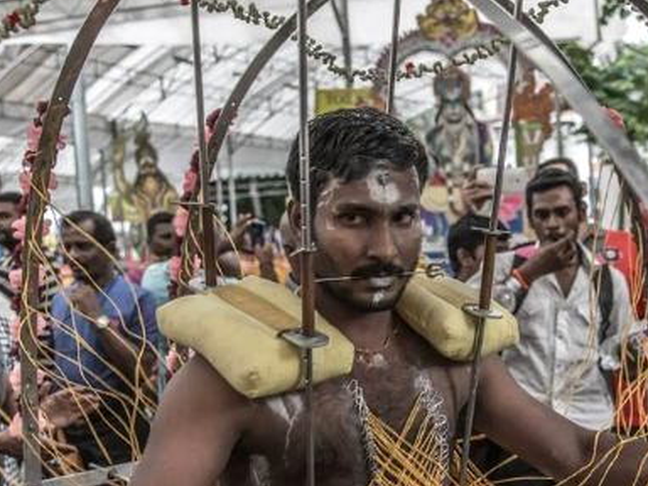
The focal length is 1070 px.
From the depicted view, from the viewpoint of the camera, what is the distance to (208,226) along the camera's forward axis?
87.5 inches

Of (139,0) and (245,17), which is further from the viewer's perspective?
(139,0)

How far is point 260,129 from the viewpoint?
30137 millimetres

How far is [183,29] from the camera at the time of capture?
10010 millimetres

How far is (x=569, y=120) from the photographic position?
9298mm

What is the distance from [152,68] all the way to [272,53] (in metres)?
20.7

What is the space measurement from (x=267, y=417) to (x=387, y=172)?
46 cm

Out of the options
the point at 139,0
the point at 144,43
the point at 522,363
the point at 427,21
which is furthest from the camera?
the point at 139,0

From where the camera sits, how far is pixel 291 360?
1705 millimetres

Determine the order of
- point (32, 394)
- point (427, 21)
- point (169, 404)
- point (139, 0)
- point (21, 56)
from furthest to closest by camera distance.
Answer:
point (21, 56) → point (139, 0) → point (427, 21) → point (32, 394) → point (169, 404)

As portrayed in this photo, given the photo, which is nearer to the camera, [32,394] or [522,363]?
[32,394]

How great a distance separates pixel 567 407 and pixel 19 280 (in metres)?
1.98

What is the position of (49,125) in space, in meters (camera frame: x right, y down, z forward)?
(-0.57, -0.24, 2.29)

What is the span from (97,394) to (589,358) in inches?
62.5

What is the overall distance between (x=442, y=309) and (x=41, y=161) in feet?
3.01

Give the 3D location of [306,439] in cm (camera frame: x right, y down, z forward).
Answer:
(-3, 33, 179)

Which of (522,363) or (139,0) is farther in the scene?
(139,0)

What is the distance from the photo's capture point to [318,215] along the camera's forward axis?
185 centimetres

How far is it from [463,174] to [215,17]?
2.46m

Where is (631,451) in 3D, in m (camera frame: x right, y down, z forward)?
(0.60, 0.41, 2.03)

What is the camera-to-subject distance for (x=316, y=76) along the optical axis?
17.0m

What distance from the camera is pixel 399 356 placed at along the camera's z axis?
1.98 m

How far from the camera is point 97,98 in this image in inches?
896
